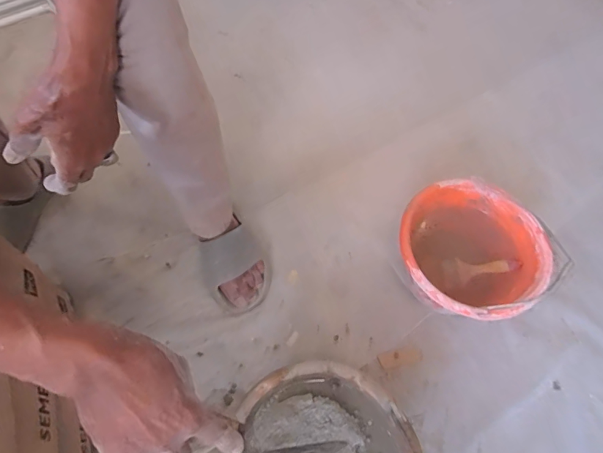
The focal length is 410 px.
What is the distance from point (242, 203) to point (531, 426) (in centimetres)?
64.8

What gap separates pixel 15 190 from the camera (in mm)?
740

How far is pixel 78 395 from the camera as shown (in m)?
0.308

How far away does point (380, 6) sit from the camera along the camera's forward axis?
115.7cm

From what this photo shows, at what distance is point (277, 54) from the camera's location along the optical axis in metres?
1.091

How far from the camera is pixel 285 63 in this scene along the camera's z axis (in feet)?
3.538

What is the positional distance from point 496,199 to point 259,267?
44.8cm

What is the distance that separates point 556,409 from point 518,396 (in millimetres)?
62

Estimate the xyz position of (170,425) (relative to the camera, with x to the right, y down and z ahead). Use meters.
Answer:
(-0.102, 0.155, 0.323)

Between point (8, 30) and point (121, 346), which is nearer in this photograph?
point (121, 346)

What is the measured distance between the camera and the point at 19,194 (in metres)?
0.763

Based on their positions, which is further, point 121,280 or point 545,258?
point 121,280

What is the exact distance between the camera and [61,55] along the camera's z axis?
34.3 cm

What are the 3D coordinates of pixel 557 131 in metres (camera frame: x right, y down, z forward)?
(0.662, -0.246, 1.029)

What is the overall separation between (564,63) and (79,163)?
1.440 meters

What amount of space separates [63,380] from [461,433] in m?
0.617

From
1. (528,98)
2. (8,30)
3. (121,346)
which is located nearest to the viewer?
(121,346)

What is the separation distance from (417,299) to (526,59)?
3.367ft

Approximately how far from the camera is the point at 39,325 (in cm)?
28.4

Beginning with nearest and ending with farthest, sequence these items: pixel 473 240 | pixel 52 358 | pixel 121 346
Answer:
pixel 52 358 → pixel 121 346 → pixel 473 240

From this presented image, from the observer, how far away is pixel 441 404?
69.5 centimetres

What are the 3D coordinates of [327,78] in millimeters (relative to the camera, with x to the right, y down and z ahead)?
(69, -391, 1060)
